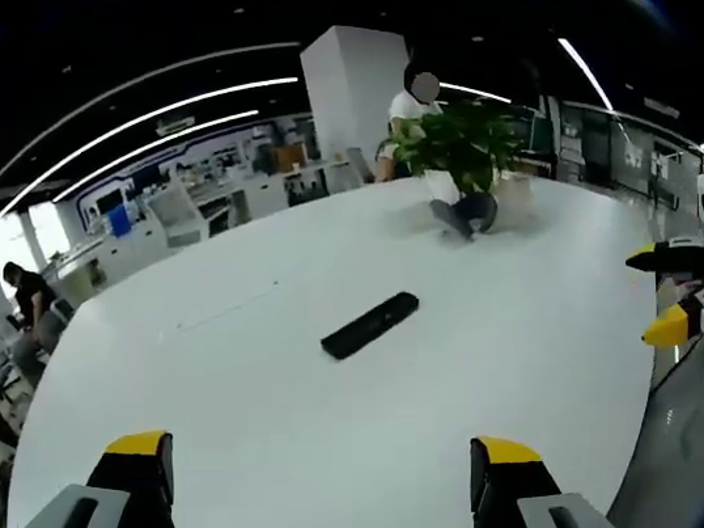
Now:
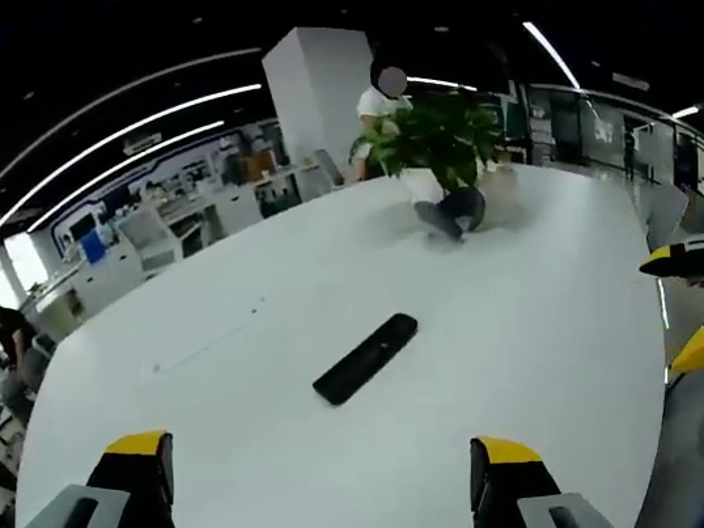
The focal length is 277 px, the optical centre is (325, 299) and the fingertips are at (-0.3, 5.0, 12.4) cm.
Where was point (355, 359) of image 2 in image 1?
[360, 325]
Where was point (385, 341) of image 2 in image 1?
[388, 312]
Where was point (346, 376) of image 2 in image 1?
[350, 338]
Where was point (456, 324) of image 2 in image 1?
[454, 306]
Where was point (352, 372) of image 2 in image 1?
[357, 335]
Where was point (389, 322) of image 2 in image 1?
[393, 299]
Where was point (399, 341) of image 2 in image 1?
[401, 314]
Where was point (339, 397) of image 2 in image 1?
[342, 354]
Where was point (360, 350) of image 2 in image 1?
[365, 318]
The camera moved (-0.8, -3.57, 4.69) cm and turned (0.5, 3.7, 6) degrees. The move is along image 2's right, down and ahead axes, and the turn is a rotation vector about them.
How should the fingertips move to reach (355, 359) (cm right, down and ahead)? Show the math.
Match in image 1: (360, 325)
Lens distortion: small
Corrected for the turn = (360, 325) rotated by (-0.5, -3.7, -6) degrees = (345, 324)
Shift in y = 324 − 359 = -35 px
Pixels from centre = 324 − 299 = 25 px
Depth = (focal length × move down − pixels from centre × move ahead) / shift = (277 × (-3.57) − 25 × 4.69) / (-35) = (-988.89 − 117.25) / (-35) = -1106.14 / (-35) = 31.6 cm
Right of the camera ≈ 3.4 cm
Down from the camera ≈ 7.1 cm
Offset = (right, down, depth) − fingertips = (3.4, 7.1, 31.6) − (-0.3, 5.0, 12.4) = (3.7, 2.1, 19.2) cm
Would the fingertips close on that exact spot? no
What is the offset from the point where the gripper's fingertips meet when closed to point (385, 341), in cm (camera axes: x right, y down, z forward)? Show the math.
Match in image 1: (388, 312)
Lens distortion: small
Corrected for the turn = (388, 312) rotated by (-0.5, -3.7, -6) degrees = (371, 309)
Shift in y = 309 − 341 = -32 px
Pixels from centre = 309 − 299 = 10 px
Depth = (focal length × move down − pixels from centre × move ahead) / shift = (277 × (-3.57) − 10 × 4.69) / (-32) = (-988.89 − 46.9) / (-32) = -1035.79 / (-32) = 32.4 cm
Right of the camera ≈ 7.1 cm
Down from the camera ≈ 5.1 cm
Offset = (right, down, depth) − fingertips = (7.1, 5.1, 32.4) − (-0.3, 5.0, 12.4) = (7.4, 0.1, 20.0) cm
Would the fingertips close on that exact spot? no
